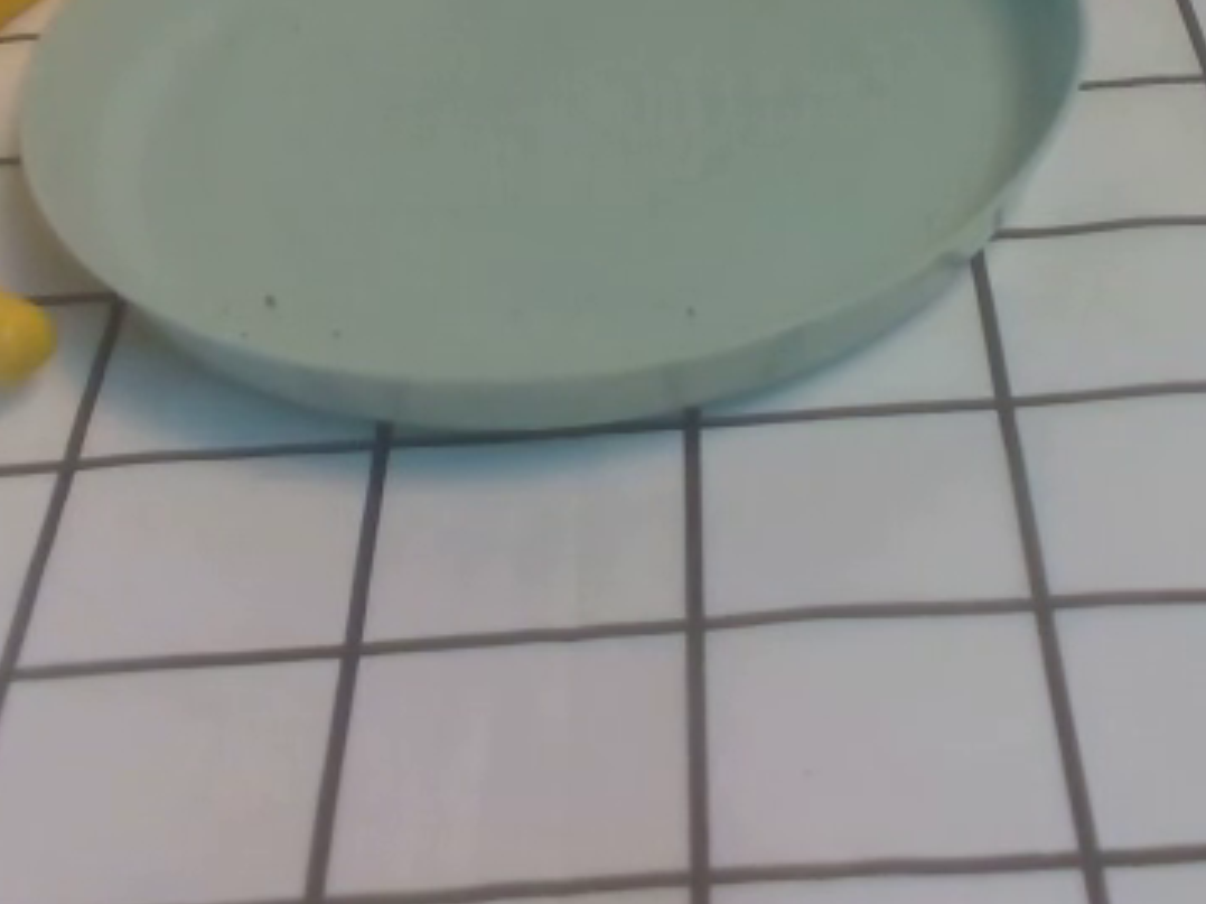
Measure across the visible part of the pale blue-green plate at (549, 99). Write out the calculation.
Actual size ≈ 18.1 cm
Edges: (23, 126), (1077, 73)
Size in the image = √((1077 − 23)² + (126 − 73)²) = 1055 px
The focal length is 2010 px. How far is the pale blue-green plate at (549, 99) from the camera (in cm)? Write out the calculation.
Distance = focal length × actual size ÷ size in the image = 2010 × 18.1 ÷ 1055 = 34.5 cm
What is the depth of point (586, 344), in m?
0.321
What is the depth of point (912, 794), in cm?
26.1
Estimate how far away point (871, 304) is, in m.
0.309
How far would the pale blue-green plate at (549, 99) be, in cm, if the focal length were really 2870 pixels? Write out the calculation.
Distance = focal length × actual size ÷ size in the image = 2870 × 18.1 ÷ 1055 = 49.2 cm
